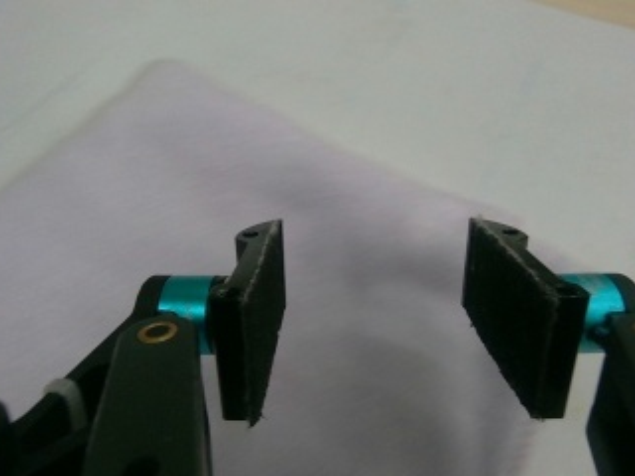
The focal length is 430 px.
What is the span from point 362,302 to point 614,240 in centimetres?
10.2

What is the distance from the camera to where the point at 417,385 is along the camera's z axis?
0.139 m

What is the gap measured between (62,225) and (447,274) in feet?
0.503

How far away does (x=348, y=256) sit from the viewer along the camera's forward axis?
0.538ft

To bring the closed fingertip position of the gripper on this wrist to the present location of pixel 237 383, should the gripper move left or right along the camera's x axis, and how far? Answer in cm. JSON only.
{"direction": "left", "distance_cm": 2.6}

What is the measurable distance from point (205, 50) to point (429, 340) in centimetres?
18.4

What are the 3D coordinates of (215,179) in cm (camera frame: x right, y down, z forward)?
(-4.3, -2.5, 18.5)

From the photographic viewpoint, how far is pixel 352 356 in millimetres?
145

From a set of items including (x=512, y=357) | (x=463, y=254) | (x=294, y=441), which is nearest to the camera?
(x=512, y=357)

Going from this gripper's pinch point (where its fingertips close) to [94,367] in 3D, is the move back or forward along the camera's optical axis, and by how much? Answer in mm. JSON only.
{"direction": "back", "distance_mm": 45}

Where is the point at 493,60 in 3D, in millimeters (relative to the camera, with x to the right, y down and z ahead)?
(89, -90, 215)

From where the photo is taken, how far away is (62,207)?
18.1cm

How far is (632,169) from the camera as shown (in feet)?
0.587

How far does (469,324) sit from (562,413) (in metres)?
0.076

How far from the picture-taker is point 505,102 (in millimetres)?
201

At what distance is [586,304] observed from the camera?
0.219 ft

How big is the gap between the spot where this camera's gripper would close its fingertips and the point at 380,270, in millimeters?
50

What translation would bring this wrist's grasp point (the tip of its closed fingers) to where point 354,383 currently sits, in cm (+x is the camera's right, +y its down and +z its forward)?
(0.0, 4.1, 2.8)

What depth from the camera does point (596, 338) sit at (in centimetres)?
7.3

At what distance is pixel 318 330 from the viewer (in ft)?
0.492

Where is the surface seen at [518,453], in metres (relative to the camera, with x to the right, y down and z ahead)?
(0.061, 0.065, 0.128)

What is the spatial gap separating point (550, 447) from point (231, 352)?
11.3 centimetres

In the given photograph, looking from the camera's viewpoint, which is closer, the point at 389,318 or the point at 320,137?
the point at 389,318

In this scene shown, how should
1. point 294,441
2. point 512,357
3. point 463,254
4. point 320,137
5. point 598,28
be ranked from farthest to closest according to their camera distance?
1. point 598,28
2. point 320,137
3. point 463,254
4. point 294,441
5. point 512,357

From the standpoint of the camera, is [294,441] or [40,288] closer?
[294,441]

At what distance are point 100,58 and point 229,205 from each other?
4.84 inches
